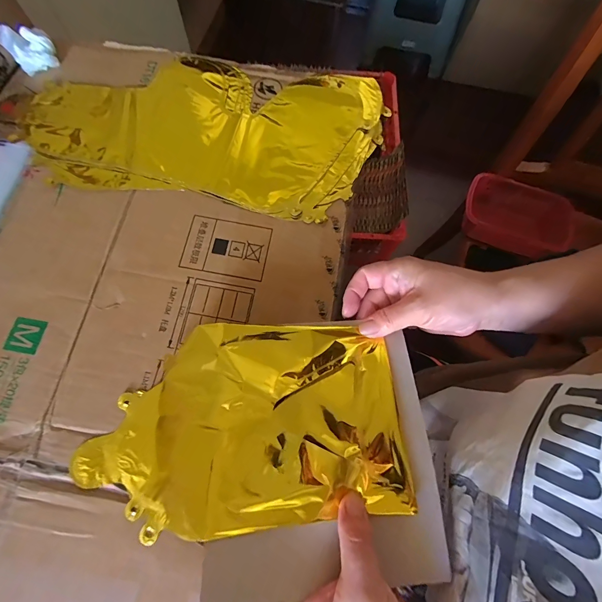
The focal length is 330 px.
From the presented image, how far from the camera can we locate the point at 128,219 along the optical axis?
366mm

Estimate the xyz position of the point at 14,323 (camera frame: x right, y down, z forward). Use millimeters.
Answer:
(-288, 23, 332)

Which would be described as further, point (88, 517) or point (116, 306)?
point (116, 306)

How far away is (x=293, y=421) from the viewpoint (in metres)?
0.25

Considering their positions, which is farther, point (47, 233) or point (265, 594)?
point (47, 233)

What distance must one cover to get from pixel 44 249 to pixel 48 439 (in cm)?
19.1

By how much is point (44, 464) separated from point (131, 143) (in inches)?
13.85

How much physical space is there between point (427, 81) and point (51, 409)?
5.781 feet

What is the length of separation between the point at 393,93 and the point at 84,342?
835mm

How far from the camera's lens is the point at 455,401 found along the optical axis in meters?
0.34

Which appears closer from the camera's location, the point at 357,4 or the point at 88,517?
the point at 88,517

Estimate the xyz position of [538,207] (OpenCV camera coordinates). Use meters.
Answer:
(0.571, -0.225, 0.795)

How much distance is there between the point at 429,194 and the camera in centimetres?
146.9

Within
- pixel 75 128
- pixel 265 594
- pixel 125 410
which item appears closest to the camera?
pixel 265 594

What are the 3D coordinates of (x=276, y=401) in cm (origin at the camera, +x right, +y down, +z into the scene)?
(-1.9, 7.8, 25.7)

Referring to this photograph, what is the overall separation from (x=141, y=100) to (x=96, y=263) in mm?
222

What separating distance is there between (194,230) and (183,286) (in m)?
0.07

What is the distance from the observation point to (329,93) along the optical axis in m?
0.44

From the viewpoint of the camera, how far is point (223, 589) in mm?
204

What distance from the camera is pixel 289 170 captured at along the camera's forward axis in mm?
402

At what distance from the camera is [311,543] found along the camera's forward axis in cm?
23.7

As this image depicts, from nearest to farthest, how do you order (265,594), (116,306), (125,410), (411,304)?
1. (265,594)
2. (411,304)
3. (125,410)
4. (116,306)

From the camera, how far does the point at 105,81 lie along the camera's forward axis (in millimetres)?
436
